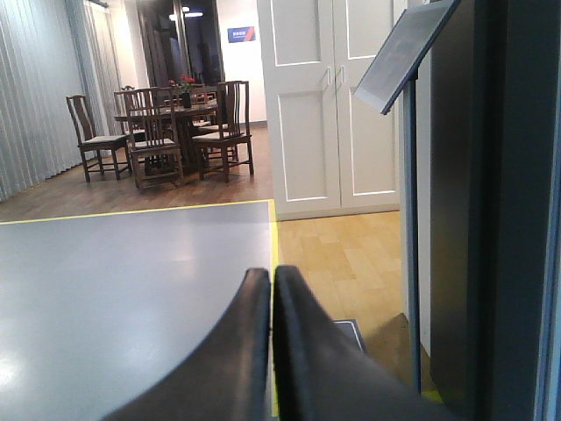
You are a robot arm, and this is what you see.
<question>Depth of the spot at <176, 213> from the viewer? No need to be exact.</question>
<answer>The camera is 12 ft from the spot at <176, 213>.</answer>
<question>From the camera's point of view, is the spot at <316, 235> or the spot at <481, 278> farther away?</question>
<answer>The spot at <316, 235> is the farther one.</answer>
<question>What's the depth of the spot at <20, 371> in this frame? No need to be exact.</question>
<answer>Around 6 ft.</answer>
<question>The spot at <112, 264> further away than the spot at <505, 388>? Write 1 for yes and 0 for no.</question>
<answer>1</answer>
